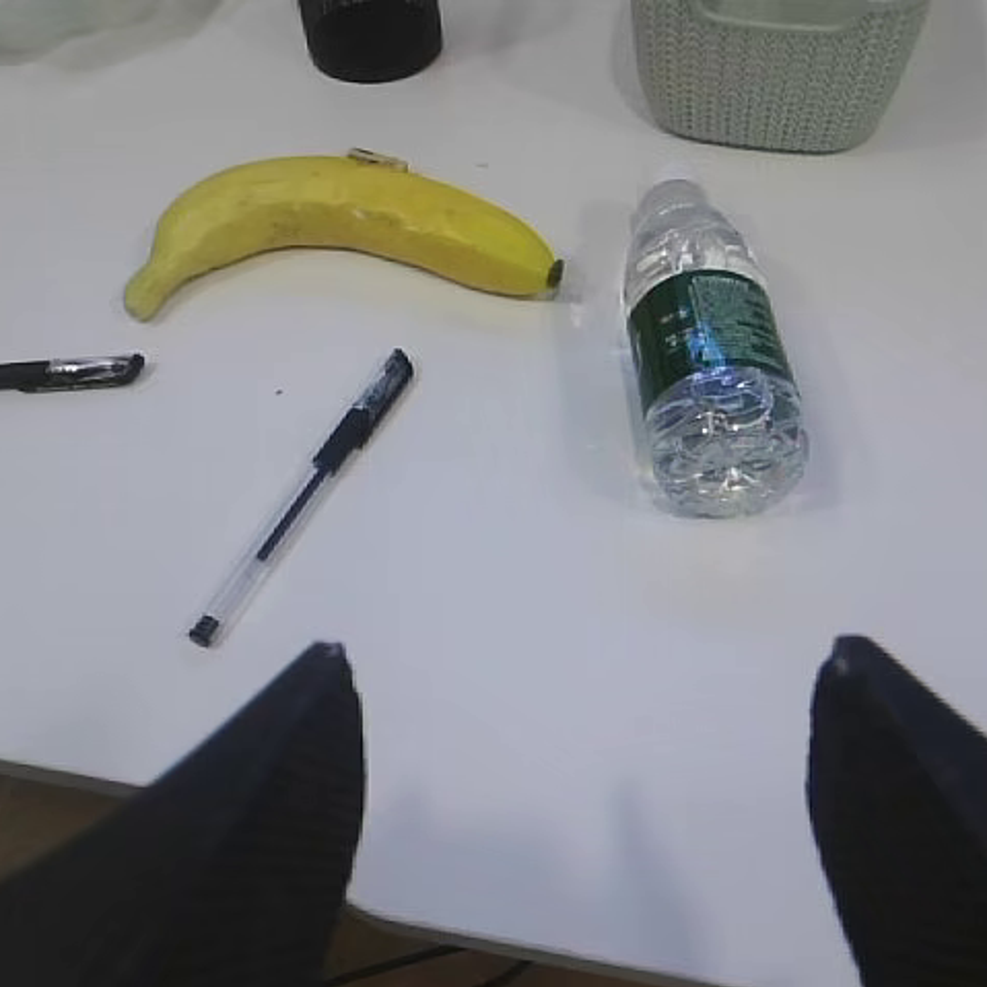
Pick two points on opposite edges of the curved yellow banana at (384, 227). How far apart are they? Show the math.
Actual span ~ 16.3 cm
Edge pixels: (156, 242), (517, 219)
Span in the image = sqrt((517 - 156)**2 + (242 - 219)**2) = 362 px
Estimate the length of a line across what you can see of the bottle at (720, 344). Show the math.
Actual span ~ 5.5 cm
Edge pixels: (635, 359), (777, 335)
Span in the image = sqrt((777 - 635)**2 + (359 - 335)**2) = 144 px
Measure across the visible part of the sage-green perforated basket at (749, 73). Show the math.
Actual span ~ 13.0 cm
Edge pixels: (641, 76), (901, 76)
Span in the image = 901 - 641 = 260 px
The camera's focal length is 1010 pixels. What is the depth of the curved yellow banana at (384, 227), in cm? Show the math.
Distance = focal length * actual span / span in the image = 1010 * 16.3 / 362 = 45.5 cm
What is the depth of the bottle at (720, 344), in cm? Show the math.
Distance = focal length * actual span / span in the image = 1010 * 5.5 / 144 = 38.6 cm
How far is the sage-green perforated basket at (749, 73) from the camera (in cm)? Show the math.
Distance = focal length * actual span / span in the image = 1010 * 13.0 / 260 = 50.5 cm
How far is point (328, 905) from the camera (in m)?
0.105
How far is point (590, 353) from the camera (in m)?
0.452
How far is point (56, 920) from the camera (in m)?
0.066
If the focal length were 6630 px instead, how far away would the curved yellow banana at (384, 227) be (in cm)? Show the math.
Distance = focal length * actual span / span in the image = 6630 * 16.3 / 362 = 298.5 cm
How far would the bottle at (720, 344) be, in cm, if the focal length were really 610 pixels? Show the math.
Distance = focal length * actual span / span in the image = 610 * 5.5 / 144 = 23.3 cm
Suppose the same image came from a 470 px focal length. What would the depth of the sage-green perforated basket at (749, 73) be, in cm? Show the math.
Distance = focal length * actual span / span in the image = 470 * 13.0 / 260 = 23.5 cm
